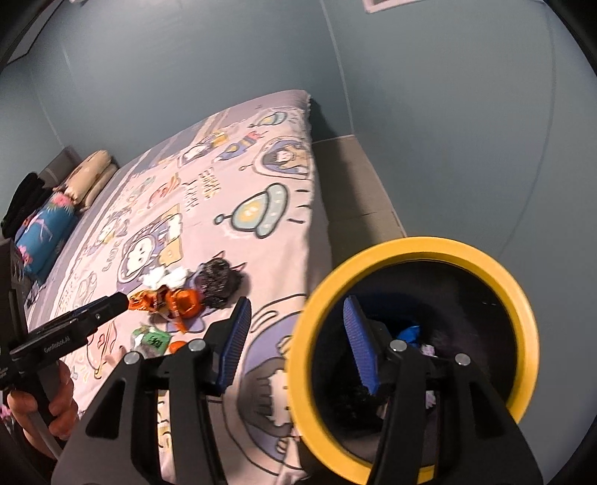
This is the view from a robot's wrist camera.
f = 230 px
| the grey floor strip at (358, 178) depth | 1.236 metres |
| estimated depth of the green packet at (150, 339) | 0.302 metres |
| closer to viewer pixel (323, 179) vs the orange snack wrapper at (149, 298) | the orange snack wrapper at (149, 298) |
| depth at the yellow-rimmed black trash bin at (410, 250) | 0.243 metres |
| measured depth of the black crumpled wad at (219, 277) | 0.328 metres |
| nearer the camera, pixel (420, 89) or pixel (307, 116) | pixel (420, 89) |
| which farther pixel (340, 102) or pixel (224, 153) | pixel (340, 102) |
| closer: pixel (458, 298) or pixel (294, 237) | pixel (458, 298) |
